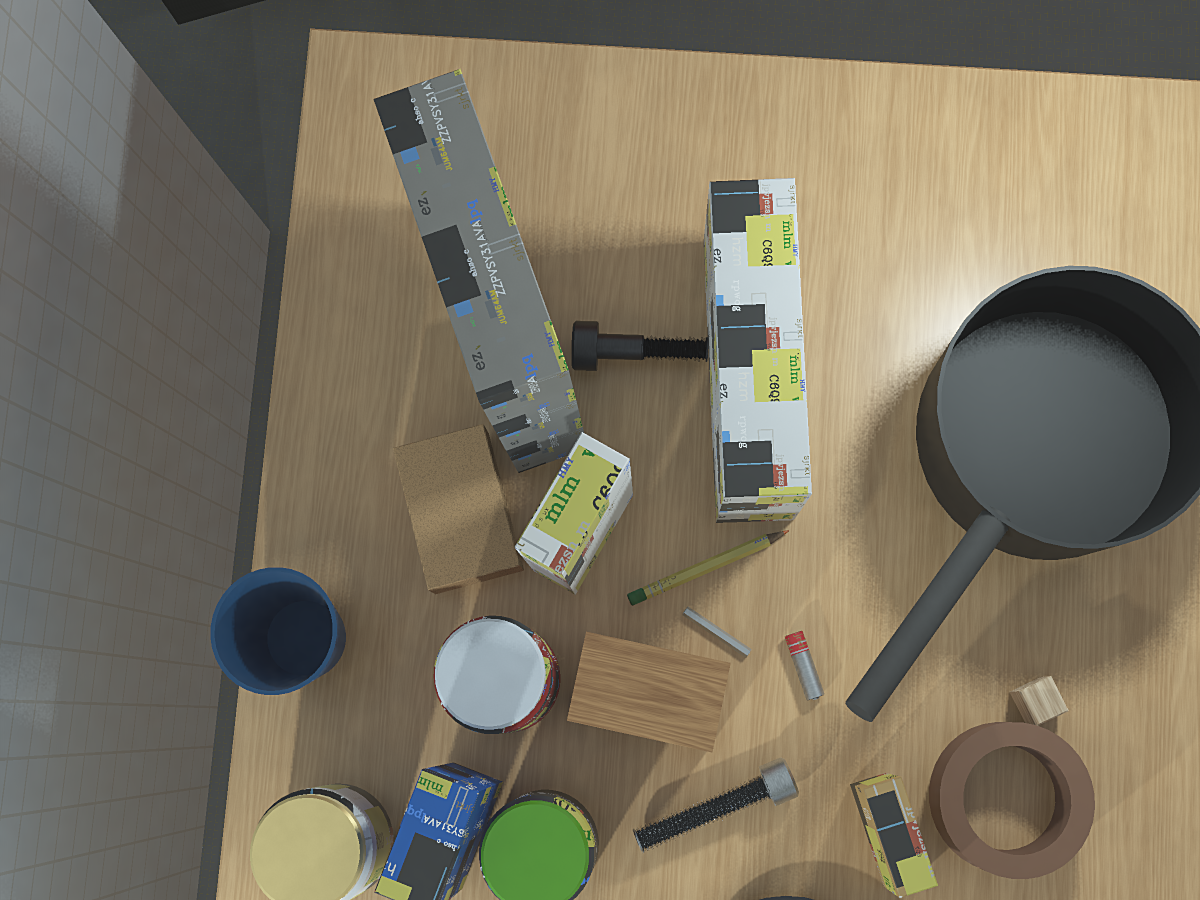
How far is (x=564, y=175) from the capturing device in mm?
1317

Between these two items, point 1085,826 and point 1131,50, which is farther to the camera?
point 1131,50

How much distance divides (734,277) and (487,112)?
29.7 cm

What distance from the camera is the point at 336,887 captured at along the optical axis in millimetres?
1120

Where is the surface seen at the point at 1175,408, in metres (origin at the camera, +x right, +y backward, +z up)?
(0.430, -1.249, 0.031)

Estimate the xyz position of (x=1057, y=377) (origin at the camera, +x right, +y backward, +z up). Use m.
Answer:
(0.349, -1.275, 0.055)

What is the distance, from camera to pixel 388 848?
47.69 inches

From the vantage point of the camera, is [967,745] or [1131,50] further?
[1131,50]

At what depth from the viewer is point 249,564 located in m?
1.924

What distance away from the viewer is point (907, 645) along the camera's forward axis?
3.662 ft

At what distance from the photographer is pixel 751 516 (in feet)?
4.052

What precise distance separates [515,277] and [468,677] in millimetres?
282

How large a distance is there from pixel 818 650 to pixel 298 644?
1.284 ft

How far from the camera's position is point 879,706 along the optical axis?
1.106 metres

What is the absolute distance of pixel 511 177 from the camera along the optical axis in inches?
51.91

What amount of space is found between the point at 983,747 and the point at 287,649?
51.7 cm

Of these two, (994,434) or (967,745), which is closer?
(967,745)
